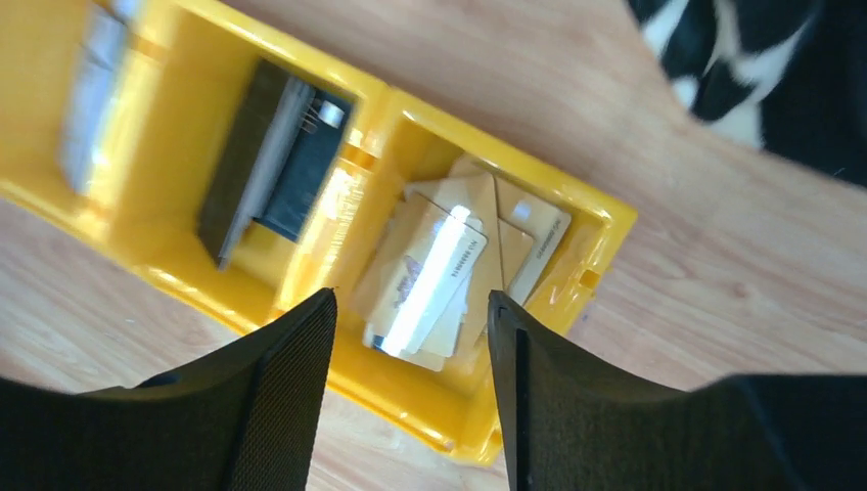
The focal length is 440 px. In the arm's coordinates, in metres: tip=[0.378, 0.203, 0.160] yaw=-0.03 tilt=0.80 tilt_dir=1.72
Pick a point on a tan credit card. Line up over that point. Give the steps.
Tan credit card: at (431, 250)
Spot straight below the gripper: (454, 259)
Gap right in the picture ~ -0.013 m
Gap up in the picture ~ 0.006 m
Picture right, in the arm's axes = (cos(yaw), sin(yaw)) = (cos(-0.03), sin(-0.03)) = (1.000, -0.030)
Picture up, in the arm's axes = (-sin(yaw), cos(yaw)) = (0.030, 1.000)
Move = gap right * picture right + gap up * picture up = -0.013 * (1.000, -0.030) + 0.006 * (0.030, 1.000) = (-0.013, 0.006) m
New position = tip + move = (0.378, 0.203) + (-0.013, 0.006) = (0.365, 0.209) m
Length of the move = sqrt((-0.013)**2 + 0.006**2) = 0.014 m
Lined up to begin with (within 0.02 m)? 0.014 < 0.02, so yes
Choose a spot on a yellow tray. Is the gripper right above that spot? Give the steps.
Yellow tray: at (196, 43)
Spot straight below the gripper: (454, 259)
Gap right in the picture ~ -0.127 m
Gap up in the picture ~ 0.114 m
Picture right, in the arm's axes = (cos(yaw), sin(yaw)) = (cos(-0.03), sin(-0.03)) = (1.000, -0.030)
Picture up, in the arm's axes = (-sin(yaw), cos(yaw)) = (0.030, 1.000)
Move = gap right * picture right + gap up * picture up = -0.127 * (1.000, -0.030) + 0.114 * (0.030, 1.000) = (-0.124, 0.118) m
New position = tip + move = (0.378, 0.203) + (-0.124, 0.118) = (0.254, 0.321) m
Length of the move = sqrt((-0.124)**2 + 0.118**2) = 0.171 m
Lined up (within 0.02 m)? 0.171 >= 0.02, so no
